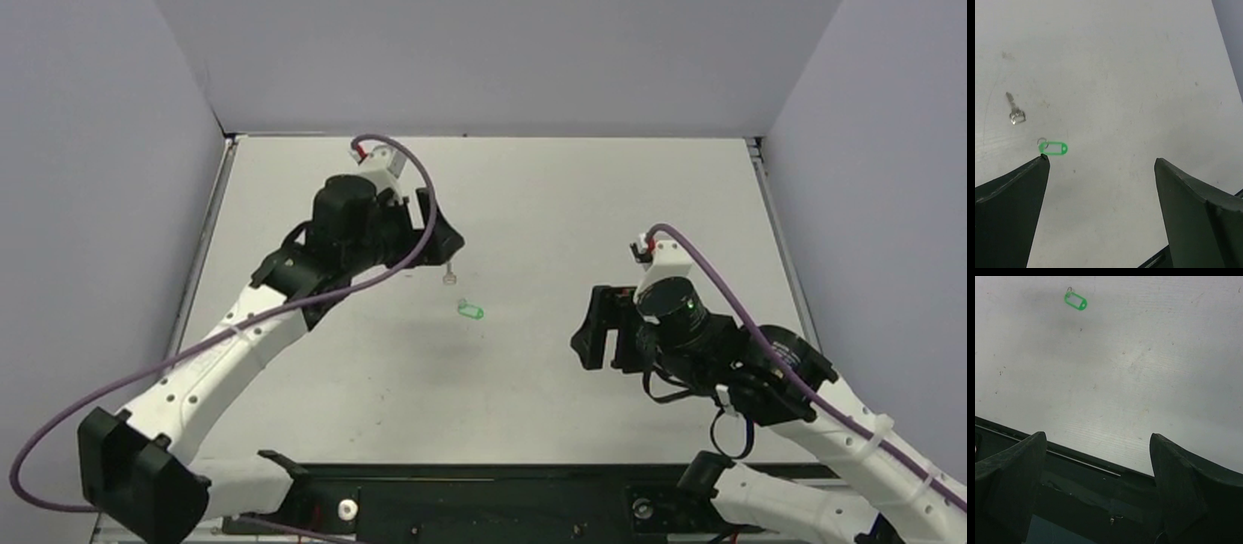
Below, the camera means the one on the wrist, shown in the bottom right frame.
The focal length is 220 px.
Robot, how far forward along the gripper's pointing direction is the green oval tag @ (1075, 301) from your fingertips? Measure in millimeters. 334 mm.
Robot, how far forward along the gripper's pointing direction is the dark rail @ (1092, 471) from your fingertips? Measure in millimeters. 93 mm.
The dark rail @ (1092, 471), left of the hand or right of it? Left.
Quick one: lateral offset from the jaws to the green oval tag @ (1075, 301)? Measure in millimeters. Left 45 mm.
